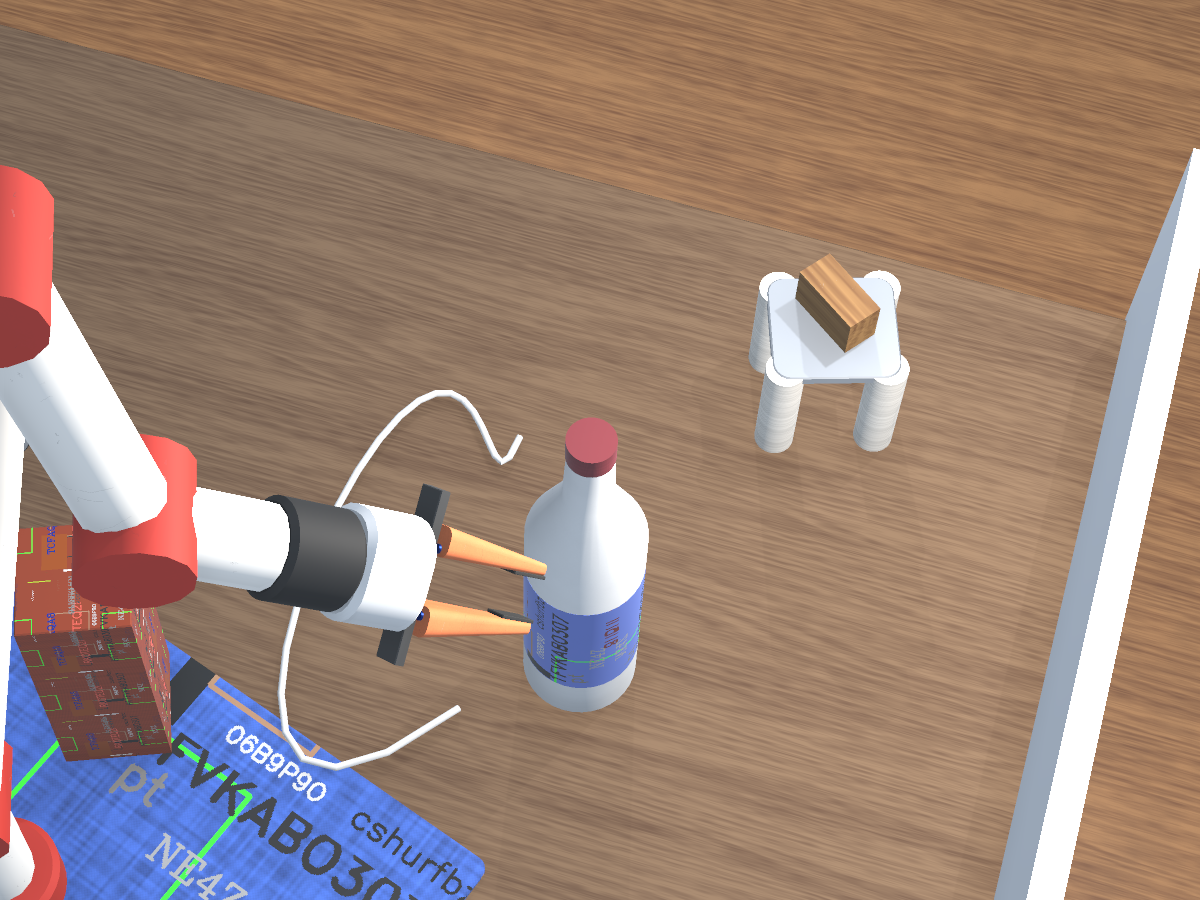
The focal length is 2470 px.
**Estimate depth: the block at x=837, y=303.**
1.66 meters

**Roughly how far is the box at x=89, y=657 from the spot at pixel x=142, y=307 in the actual scene?**
0.39 meters

**how far apart the bottle at x=585, y=577 and the block at x=837, y=303**
0.30 meters

**Tell me if the bottle at x=585, y=577 is nearer to the camera than 0.6 meters.**
no

**How far off is the box at x=89, y=657 from whoever took this picture?**
1.48 meters

**Which sits closer to the camera, the spot at pixel x=818, y=213 or the spot at pixel x=786, y=342, in this frame?**
the spot at pixel x=786, y=342

**Camera-to-spot at pixel x=142, y=307 range?**
1.79 meters

**Depth to the spot at pixel x=664, y=783, please.**
1.62 meters

